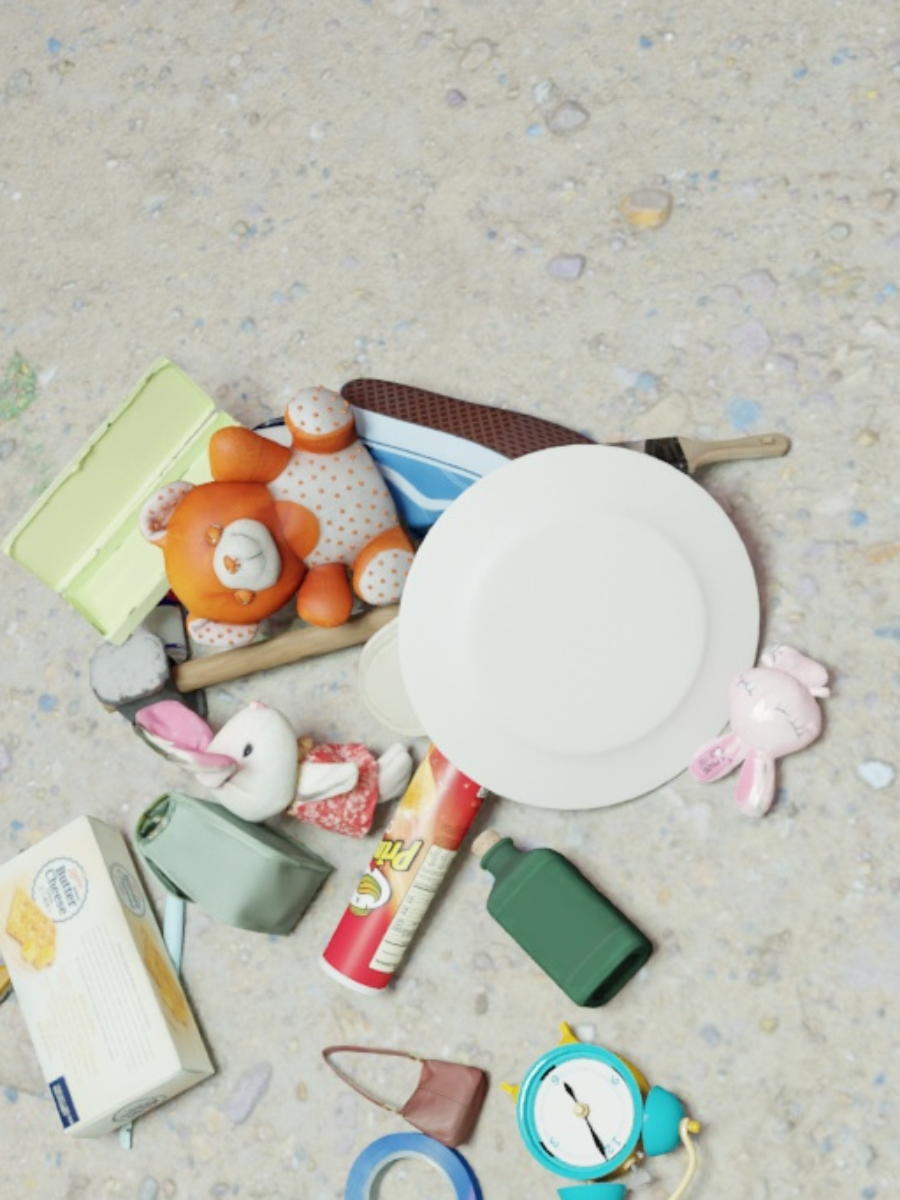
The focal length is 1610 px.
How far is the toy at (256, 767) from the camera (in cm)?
112.5
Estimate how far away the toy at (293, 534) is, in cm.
113.1
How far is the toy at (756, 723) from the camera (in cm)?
104.9
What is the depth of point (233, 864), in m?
1.104
